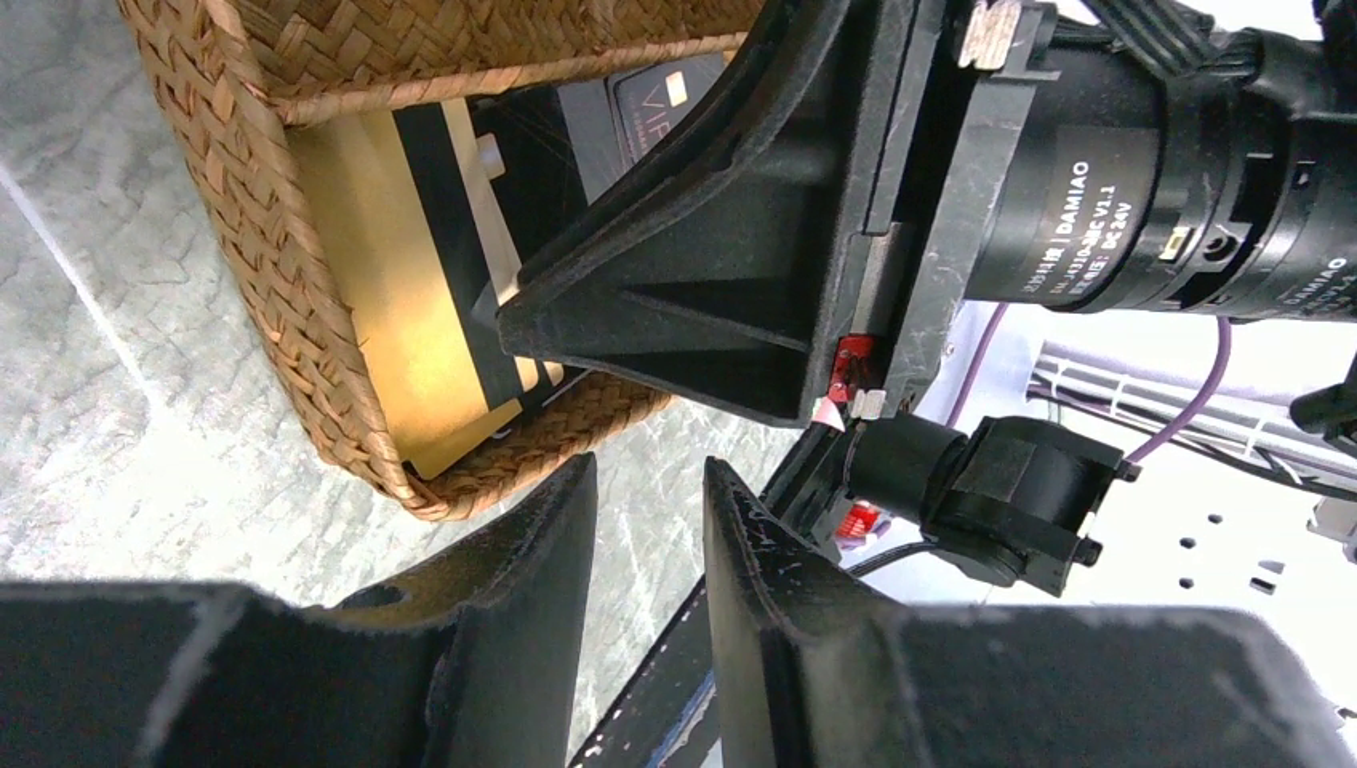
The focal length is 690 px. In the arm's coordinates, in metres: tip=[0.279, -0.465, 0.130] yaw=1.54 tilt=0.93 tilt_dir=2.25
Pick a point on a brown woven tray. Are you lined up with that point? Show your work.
Brown woven tray: at (256, 68)
Spot straight below the gripper: (475, 389)
Offset right in the picture ≈ -0.049 m
Offset up in the picture ≈ 0.079 m
Picture right, in the arm's axes = (cos(yaw), sin(yaw)) = (cos(1.54), sin(1.54)) = (0.031, 1.000)
Picture up, in the arm's axes = (-sin(yaw), cos(yaw)) = (-1.000, 0.031)
Move = offset right * picture right + offset up * picture up = -0.049 * (0.031, 1.000) + 0.079 * (-1.000, 0.031) = (-0.081, -0.047) m
Target = tip + move = (0.279, -0.465) + (-0.081, -0.047) = (0.198, -0.512) m
Distance to move = sqrt((-0.081)^2 + (-0.047)^2) = 0.094 m
Lined up (within 0.02 m)? 0.094 >= 0.02, so no
